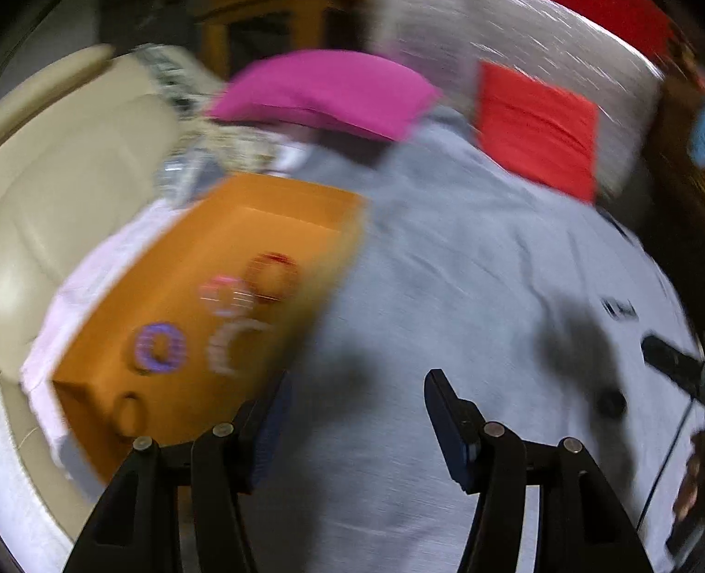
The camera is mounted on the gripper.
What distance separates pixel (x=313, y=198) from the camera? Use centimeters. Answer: 33.1 centimeters.
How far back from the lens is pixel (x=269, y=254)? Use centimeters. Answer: 32.0 centimeters.
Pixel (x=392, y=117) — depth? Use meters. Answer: 0.372 meters.
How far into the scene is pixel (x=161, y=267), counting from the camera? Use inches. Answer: 11.3 inches.
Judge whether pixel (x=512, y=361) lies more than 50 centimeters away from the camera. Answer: No.
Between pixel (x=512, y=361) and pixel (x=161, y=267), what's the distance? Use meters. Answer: 0.403 meters.
